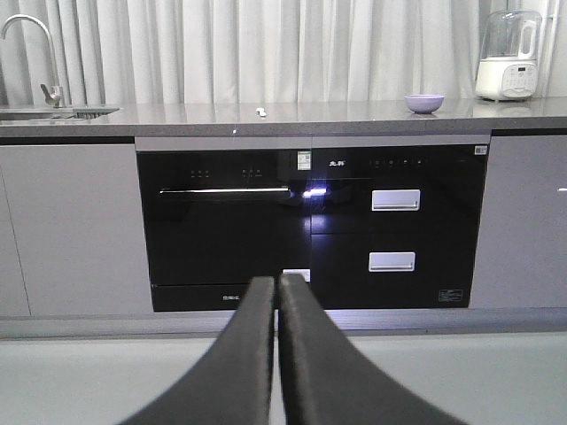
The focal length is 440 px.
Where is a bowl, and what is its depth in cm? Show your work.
Location: (422, 104)
Opposite edges: (406, 103), (441, 103)
Span in the image = 441 - 406 = 35 px
Real span ~ 11.4 cm
Depth = focal length * real span / span in the image = 440 * 11.4 / 35 = 143.3 cm
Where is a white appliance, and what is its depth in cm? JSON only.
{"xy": [507, 75], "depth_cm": 177.6}
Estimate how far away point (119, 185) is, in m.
1.485
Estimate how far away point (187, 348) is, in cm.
160.8
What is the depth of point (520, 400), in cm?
133.7
